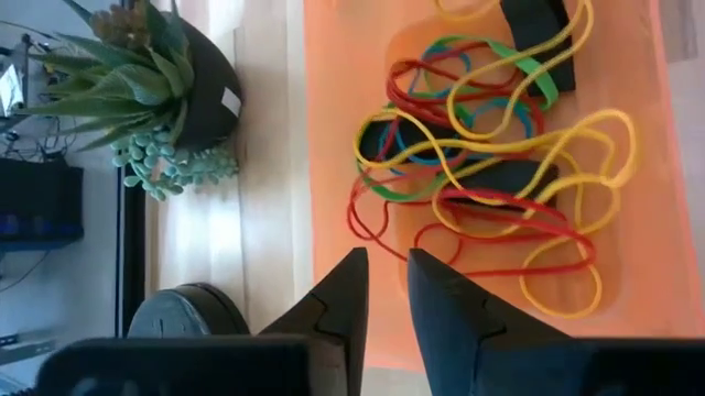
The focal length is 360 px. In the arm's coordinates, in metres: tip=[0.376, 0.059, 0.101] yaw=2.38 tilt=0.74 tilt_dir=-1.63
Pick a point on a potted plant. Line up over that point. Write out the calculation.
Potted plant: at (150, 81)
Going straight down, the gripper lands at: (465, 265)
Offset right in the image ≈ -0.143 m
Offset up in the image ≈ 0.101 m
Image right, in the arm's axes = (cos(yaw), sin(yaw)) = (cos(2.38), sin(2.38)) = (-0.724, 0.690)
Image up, in the arm's axes = (-sin(yaw), cos(yaw)) = (-0.690, -0.724)
Move = offset right * image right + offset up * image up = -0.143 * (-0.724, 0.690) + 0.101 * (-0.690, -0.724) = (0.034, -0.172) m
Target = tip + move = (0.376, 0.059) + (0.034, -0.172) = (0.410, -0.113) m
Length of the move = sqrt(0.034^2 + (-0.172)^2) = 0.175 m
Lined up before moving (within 0.02 m)? 0.175 >= 0.02, so no
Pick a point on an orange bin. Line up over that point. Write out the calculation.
Orange bin: at (366, 33)
Going straight down, the gripper lands at: (465, 265)
Offset right in the image ≈ -0.050 m
Offset up in the image ≈ 0.147 m
Image right, in the arm's axes = (cos(yaw), sin(yaw)) = (cos(2.38), sin(2.38)) = (-0.724, 0.690)
Image up, in the arm's axes = (-sin(yaw), cos(yaw)) = (-0.690, -0.724)
Move = offset right * image right + offset up * image up = -0.050 * (-0.724, 0.690) + 0.147 * (-0.690, -0.724) = (-0.065, -0.141) m
Target = tip + move = (0.376, 0.059) + (-0.065, -0.141) = (0.311, -0.082) m
Length of the move = sqrt((-0.065)^2 + (-0.141)^2) = 0.155 m
Lined up before moving (within 0.02 m)? 0.155 >= 0.02, so no
